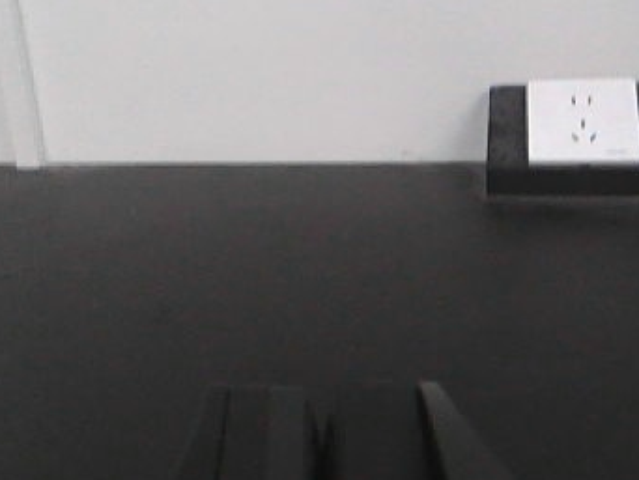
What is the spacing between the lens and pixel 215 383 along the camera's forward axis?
1.662 ft

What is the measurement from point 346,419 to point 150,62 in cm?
77.9

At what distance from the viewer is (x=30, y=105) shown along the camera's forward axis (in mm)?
880

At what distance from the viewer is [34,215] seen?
77.1 centimetres

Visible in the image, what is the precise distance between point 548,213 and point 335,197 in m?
0.174

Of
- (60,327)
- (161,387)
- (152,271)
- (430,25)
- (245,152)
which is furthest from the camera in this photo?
(245,152)

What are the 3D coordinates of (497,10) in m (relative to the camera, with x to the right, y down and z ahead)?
(0.150, -0.193, 0.770)

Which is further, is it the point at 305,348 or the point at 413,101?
the point at 413,101

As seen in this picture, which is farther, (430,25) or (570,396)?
(430,25)

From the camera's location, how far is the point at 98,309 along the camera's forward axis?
60.2 centimetres

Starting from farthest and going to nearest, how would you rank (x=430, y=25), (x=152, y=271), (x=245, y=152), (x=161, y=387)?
(x=245, y=152)
(x=430, y=25)
(x=152, y=271)
(x=161, y=387)

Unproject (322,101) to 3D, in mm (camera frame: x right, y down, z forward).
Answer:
(2, -125, 831)

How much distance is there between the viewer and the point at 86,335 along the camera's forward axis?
1.863 ft

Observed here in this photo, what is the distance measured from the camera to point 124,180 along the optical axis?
0.843m

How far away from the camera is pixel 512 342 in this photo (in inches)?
20.79

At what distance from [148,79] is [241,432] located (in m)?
0.784

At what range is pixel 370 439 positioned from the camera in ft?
0.337

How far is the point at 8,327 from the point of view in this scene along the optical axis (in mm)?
585

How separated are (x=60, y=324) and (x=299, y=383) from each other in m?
0.177

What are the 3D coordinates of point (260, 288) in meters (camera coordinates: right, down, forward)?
(-0.039, 0.033, 0.613)

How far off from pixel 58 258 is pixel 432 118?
1.134 ft

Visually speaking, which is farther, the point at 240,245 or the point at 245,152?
the point at 245,152

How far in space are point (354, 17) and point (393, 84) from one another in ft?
0.225
